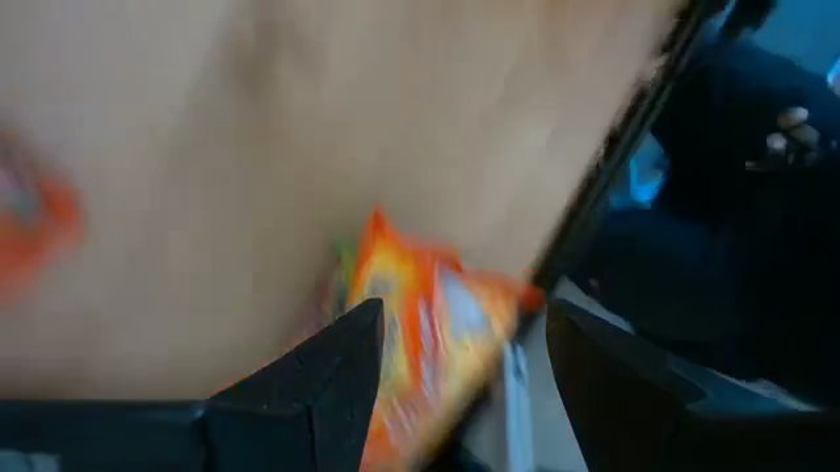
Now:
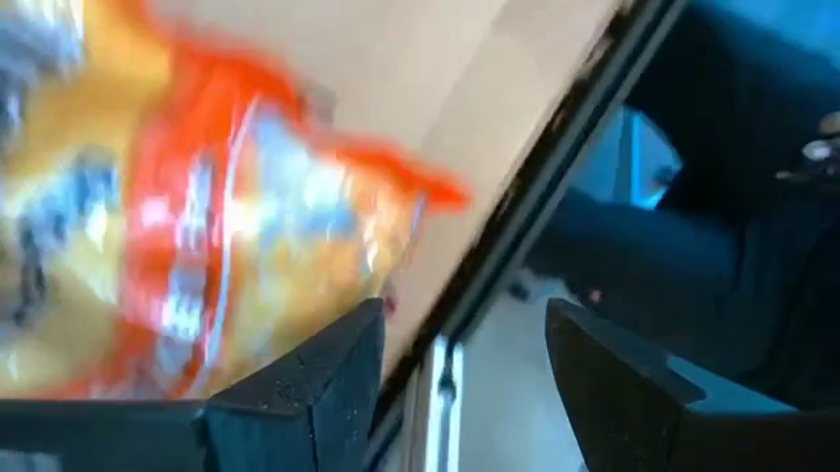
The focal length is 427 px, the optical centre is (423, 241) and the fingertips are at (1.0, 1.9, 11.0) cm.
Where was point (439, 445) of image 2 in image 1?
[517, 426]
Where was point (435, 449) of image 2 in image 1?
[515, 430]
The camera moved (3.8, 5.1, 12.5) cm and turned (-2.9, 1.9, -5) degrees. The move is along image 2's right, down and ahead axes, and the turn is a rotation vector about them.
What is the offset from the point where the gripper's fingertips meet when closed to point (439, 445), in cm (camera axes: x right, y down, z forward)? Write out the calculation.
Same point in image 1: (517, 426)
Lens distortion: small
Without the rotation = (517, 426) rotated by (2.9, -1.9, 5) degrees = (485, 406)
Shift in x = 485 − 439 = 46 px
Pixels from centre = 485 − 423 = 62 px
Depth = (focal length × move right − pixels from centre × move ahead) / shift = (427 × 3.8 − 62 × 12.5) / 46 = (1622.6 − 775) / 46 = 847.6 / 46 = 18.4 cm
Right of the camera = (x − centre x) × depth / focal length = (439 − 423) × 18.4 / 427 = 0.7 cm
Down from the camera = (y − centre y) × depth / focal length = (445 − 241) × 18.4 / 427 = 8.8 cm
Offset = (right, down, depth) − fingertips = (0.7, 8.8, 18.4) − (1.0, 1.9, 11.0) = (-0.3, 6.9, 7.4) cm
Between the fingers? no
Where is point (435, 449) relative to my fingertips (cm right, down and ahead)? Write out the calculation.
Same point in image 1: (515, 430)
Lens distortion: small
Without the rotation = (515, 430) rotated by (2.9, -1.9, 5) degrees = (483, 410)
Shift in x = 483 − 435 = 48 px
Pixels from centre = 483 − 423 = 60 px
Depth = (focal length × move right − pixels from centre × move ahead) / shift = (427 × 3.8 − 60 × 12.5) / 48 = (1622.6 − 750) / 48 = 872.6 / 48 = 18.2 cm
Right of the camera = (x − centre x) × depth / focal length = (435 − 423) × 18.2 / 427 = 0.5 cm
Down from the camera = (y − centre y) × depth / focal length = (449 − 241) × 18.2 / 427 = 8.9 cm
Offset = (right, down, depth) − fingertips = (0.5, 8.9, 18.2) − (1.0, 1.9, 11.0) = (-0.5, 7.0, 7.2) cm
Between the fingers? no
